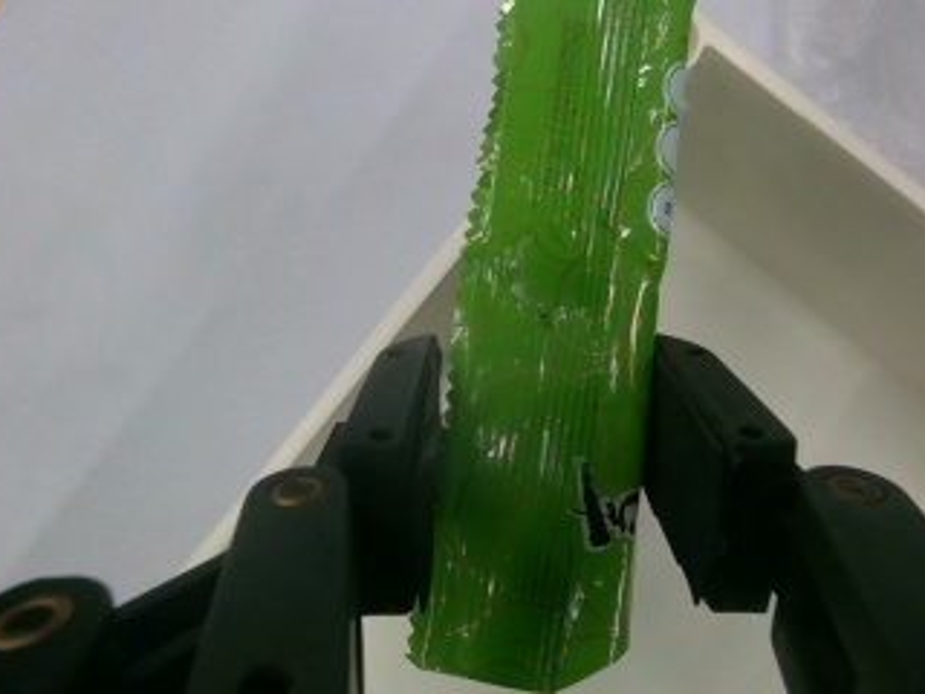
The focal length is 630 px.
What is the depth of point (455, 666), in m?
0.090
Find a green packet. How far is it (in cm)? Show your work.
Pixel: (518, 626)
Edges: (456, 330), (649, 349)
Size in pixels = √((649 - 456)² + (349 - 330)²) = 194 px
True size ≈ 2.9 cm
Distance = focal length · true size / size in pixels = 630 · 2.9 / 194 = 9.4 cm
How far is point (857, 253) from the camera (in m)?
0.179
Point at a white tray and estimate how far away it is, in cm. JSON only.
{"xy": [906, 348], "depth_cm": 20.4}
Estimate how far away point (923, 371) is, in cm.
20.8
